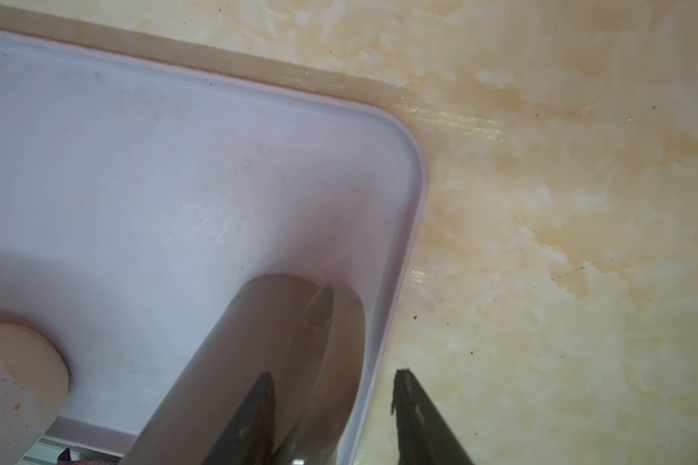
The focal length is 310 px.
Could you work out how far sideways the hand needs to shift to line up with the tray at (100, 186)?
A: right: 13.4 cm
B: left: 13.4 cm
Answer: B
Please report the up or down distance, in the wrist camera image, between the gripper's pointing line and the tray at (100, 186).
Answer: up: 1.9 cm
Distance from the jaw tips to the tray at (100, 186) along the approach axis?
A: 10.6 cm
B: 16.1 cm
C: 7.0 cm
Answer: A
